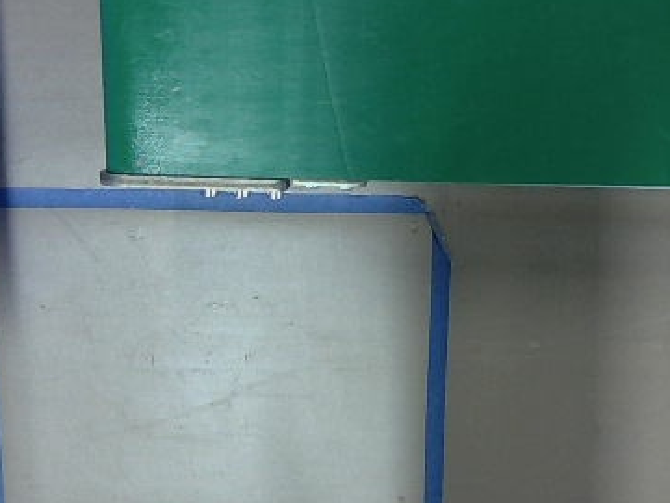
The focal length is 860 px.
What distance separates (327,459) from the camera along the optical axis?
1.550 ft

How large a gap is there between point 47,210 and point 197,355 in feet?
0.353

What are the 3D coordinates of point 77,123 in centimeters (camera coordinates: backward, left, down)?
(-44.4, 13.0, -6.5)

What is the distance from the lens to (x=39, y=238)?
1.502 feet

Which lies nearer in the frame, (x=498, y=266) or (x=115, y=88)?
(x=115, y=88)

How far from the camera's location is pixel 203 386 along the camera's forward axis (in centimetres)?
46.9

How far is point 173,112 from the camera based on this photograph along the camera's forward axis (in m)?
0.368

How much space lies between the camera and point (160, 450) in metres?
0.478

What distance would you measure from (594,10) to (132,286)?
0.268 metres

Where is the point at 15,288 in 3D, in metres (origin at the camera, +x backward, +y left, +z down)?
(-0.465, 0.167, 0.019)

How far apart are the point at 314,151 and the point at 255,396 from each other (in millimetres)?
161

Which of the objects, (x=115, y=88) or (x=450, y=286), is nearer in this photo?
(x=115, y=88)

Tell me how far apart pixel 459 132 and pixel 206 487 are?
0.814 ft

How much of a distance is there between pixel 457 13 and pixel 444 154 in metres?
0.059

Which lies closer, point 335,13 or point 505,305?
point 335,13

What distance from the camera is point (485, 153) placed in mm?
361

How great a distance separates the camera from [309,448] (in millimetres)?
472

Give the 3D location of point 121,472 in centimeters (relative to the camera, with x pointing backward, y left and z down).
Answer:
(-48.3, 11.6, 12.0)

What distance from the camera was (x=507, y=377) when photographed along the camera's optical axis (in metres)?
0.455

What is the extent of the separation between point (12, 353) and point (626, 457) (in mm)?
334

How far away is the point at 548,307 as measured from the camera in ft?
1.462
